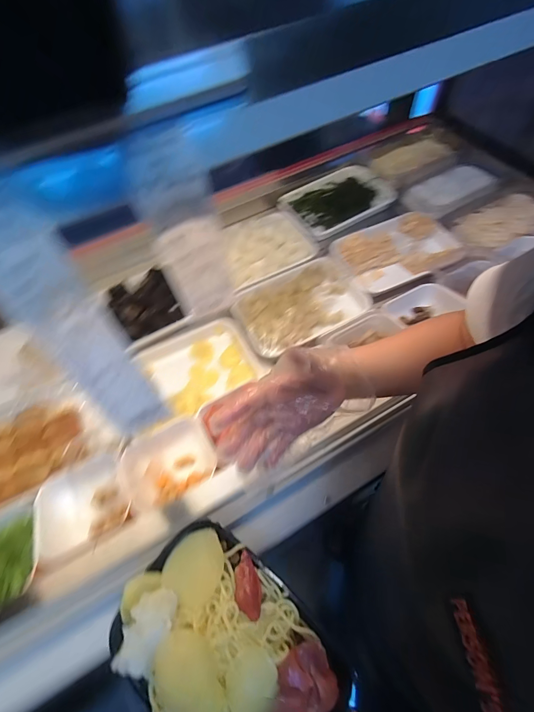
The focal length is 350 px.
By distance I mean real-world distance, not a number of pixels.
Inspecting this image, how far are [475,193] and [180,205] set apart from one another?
0.996 m

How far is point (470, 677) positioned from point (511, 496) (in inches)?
4.56

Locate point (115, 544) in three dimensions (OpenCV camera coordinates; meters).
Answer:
(-0.212, 0.264, 0.486)

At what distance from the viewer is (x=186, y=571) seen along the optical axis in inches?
13.19

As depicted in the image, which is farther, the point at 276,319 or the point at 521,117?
the point at 521,117

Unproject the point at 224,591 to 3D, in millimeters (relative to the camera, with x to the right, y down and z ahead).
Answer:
(-38, 214, 316)

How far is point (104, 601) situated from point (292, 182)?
1033mm

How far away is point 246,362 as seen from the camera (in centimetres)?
77.2

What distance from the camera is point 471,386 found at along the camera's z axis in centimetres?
28.3

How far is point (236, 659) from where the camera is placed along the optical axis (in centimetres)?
28.4

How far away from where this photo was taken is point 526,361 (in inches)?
9.86

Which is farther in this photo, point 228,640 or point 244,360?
point 244,360

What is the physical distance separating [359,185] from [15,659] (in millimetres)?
1187

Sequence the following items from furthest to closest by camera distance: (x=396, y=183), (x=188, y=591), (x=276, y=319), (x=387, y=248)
(x=396, y=183) > (x=387, y=248) > (x=276, y=319) > (x=188, y=591)

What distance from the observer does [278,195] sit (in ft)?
3.354

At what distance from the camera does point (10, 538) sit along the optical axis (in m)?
0.577

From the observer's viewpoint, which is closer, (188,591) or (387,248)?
(188,591)

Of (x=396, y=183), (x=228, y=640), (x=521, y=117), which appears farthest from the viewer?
(x=521, y=117)

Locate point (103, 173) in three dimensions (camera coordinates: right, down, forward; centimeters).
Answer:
(-11.3, -12.5, 23.9)

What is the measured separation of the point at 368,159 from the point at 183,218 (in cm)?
98.5

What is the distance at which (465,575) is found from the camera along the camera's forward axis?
23.8cm

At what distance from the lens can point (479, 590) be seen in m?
0.230

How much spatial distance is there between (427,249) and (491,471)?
0.777 m
